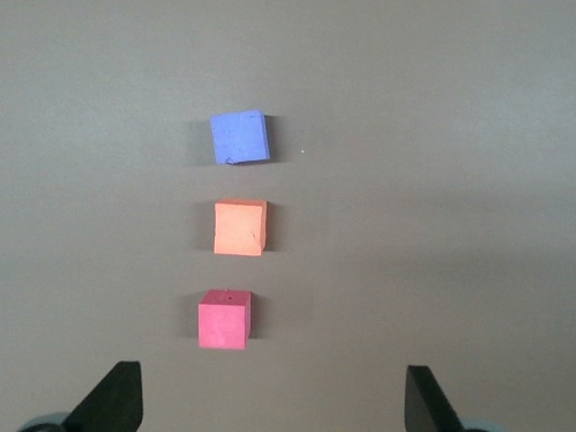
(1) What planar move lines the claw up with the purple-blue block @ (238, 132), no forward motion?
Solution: Go 6.8 cm left and 13.5 cm up.
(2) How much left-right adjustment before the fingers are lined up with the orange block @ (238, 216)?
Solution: Estimate: 6.9 cm left.
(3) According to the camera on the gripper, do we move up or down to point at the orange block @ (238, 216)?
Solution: That's a move up.
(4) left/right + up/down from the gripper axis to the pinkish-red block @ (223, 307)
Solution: It's 9.1 cm left and 8.4 cm down.
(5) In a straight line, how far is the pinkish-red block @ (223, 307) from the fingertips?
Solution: The gap is 41.9 cm.
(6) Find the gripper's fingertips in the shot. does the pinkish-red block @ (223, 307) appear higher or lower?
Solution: In the shot, the pinkish-red block @ (223, 307) appears higher than the gripper's fingertips.
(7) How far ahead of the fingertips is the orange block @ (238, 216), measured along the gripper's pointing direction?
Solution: Still 39.1 cm.
